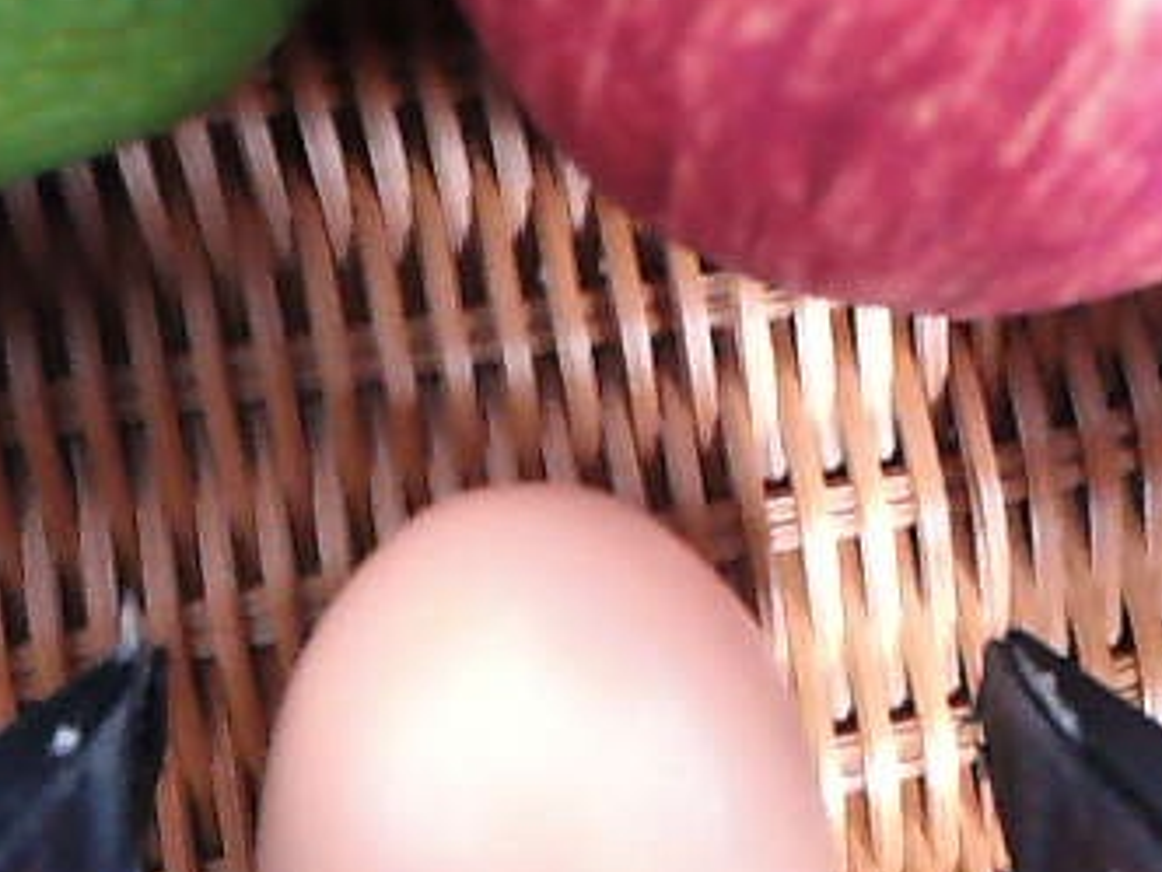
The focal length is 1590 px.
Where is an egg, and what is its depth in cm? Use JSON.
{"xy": [537, 835], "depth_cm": 10.3}
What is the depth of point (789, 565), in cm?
14.3
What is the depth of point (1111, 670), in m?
0.143
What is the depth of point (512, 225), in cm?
13.8
